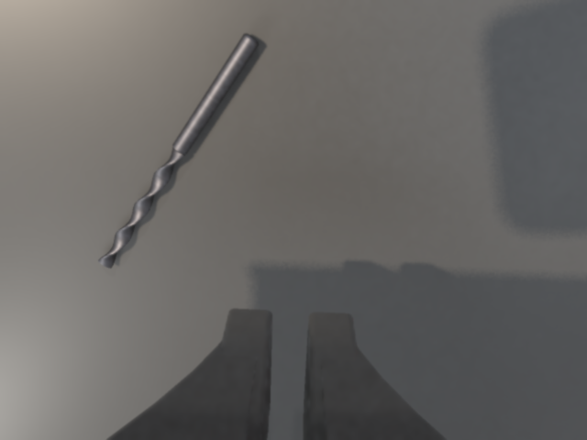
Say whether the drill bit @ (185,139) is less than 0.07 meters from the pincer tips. Yes
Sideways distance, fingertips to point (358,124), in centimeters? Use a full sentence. The off-center distance of point (358,124) from the gripper centerline is 1.3 centimeters right.
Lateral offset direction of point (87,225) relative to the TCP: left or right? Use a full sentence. With respect to the fingers, point (87,225) is located on the left.
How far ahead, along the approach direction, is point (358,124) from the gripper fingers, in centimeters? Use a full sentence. The fingertips would draw even with point (358,124) after a forward move of 3.4 centimeters.
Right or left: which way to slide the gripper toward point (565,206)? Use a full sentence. Compared with the jaws, point (565,206) is off to the right.
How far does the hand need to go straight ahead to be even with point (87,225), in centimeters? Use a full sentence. Depth-wise, along the approach, point (87,225) lies in front of the fingers by 3.3 centimeters.
